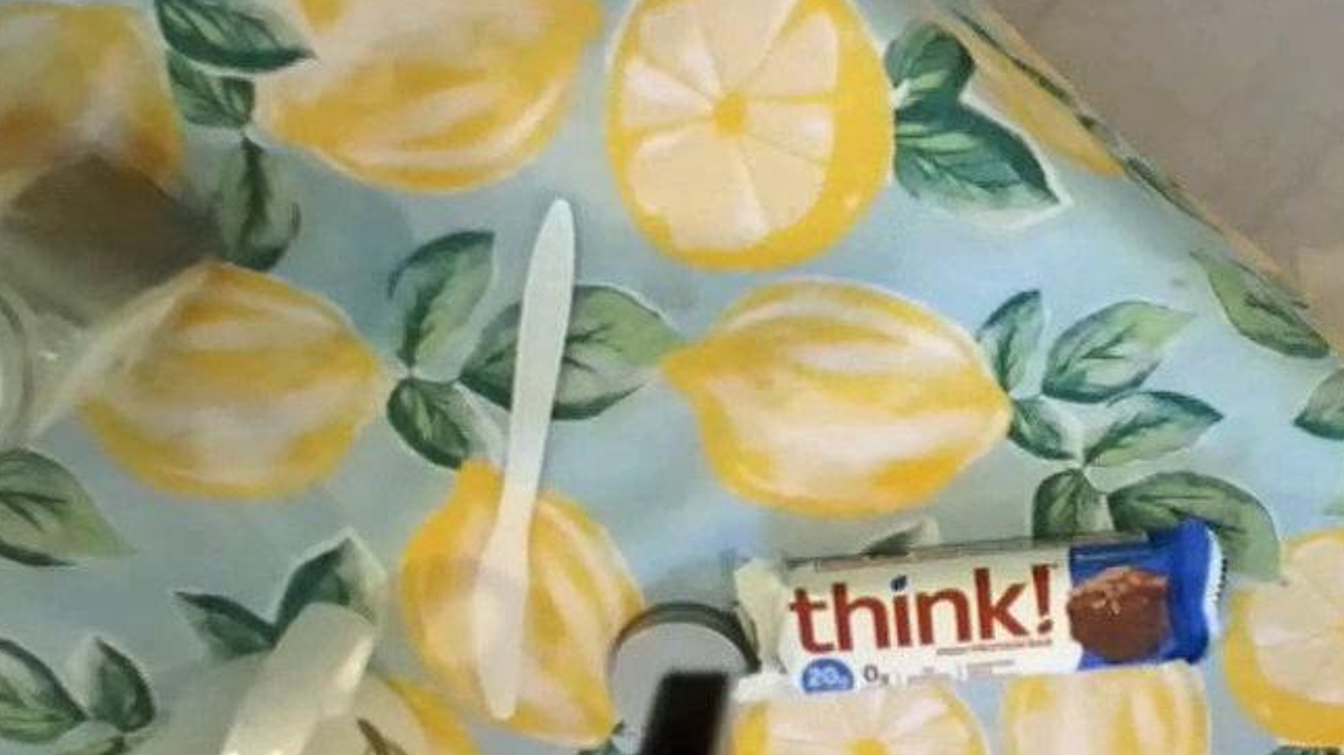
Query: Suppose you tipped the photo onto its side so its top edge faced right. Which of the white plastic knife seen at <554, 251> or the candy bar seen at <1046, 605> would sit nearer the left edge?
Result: the candy bar
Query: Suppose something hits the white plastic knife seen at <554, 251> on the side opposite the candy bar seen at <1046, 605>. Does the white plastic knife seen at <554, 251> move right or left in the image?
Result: right
